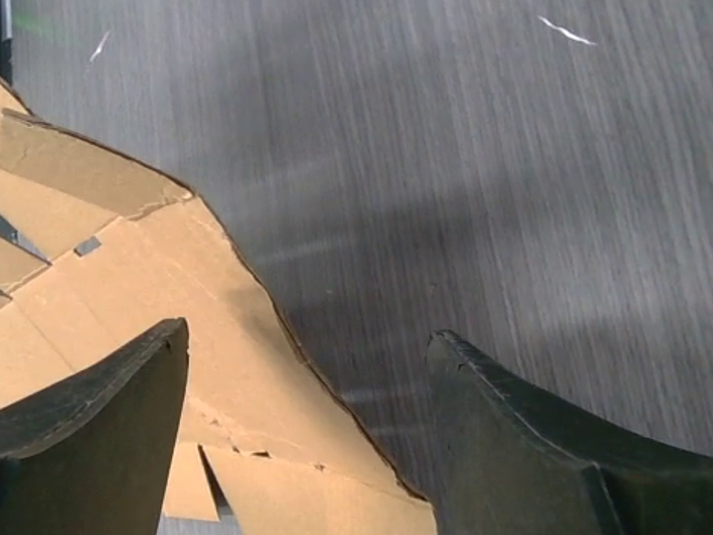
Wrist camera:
the surface at <424, 454> depth estimate - 9.9 inches
range the surface at <335, 26> to the surface at <396, 64> - 1.6 inches
the surface at <308, 285> distance from viewpoint - 11.3 inches
the surface at <439, 136> vs the surface at <99, 488> depth delta - 6.8 inches
the surface at <572, 499> depth estimate - 2.7 inches
the surface at <396, 64> camera depth - 10.7 inches
